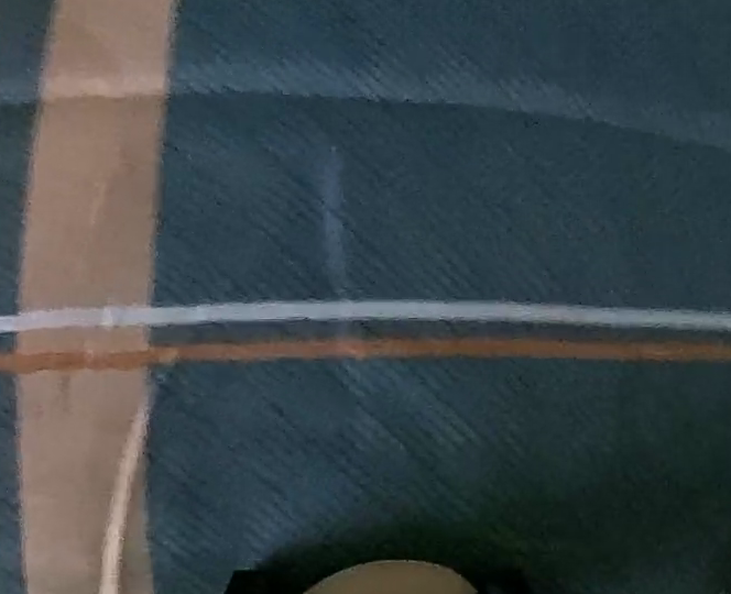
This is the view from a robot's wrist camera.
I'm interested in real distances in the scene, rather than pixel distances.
(1) Can you measure the spot at pixel (230, 553) to the spot at pixel (11, 249)?
Solution: approximately 6.7 centimeters
(2) Can you measure the spot at pixel (167, 240) to the spot at pixel (72, 72)?
Solution: approximately 4.0 centimeters
(3) Can you measure the spot at pixel (118, 265) to the spot at pixel (155, 102)?
Solution: approximately 3.1 centimeters
(4) how far away is the spot at pixel (11, 249) from the camera in this shot
Solution: approximately 10.9 centimeters
(5) What's the camera depth reading for the spot at pixel (230, 553)?
Solution: approximately 11.0 centimeters
(6) How far is the spot at pixel (697, 361) from me, looking through this camera?
Solution: approximately 13.0 centimeters
(7) Is the spot at pixel (72, 72) in excess of 20 centimeters from the lens?
Solution: nope
(8) Given 20 centimeters, is the spot at pixel (167, 240) nearer the camera than that?
Solution: yep
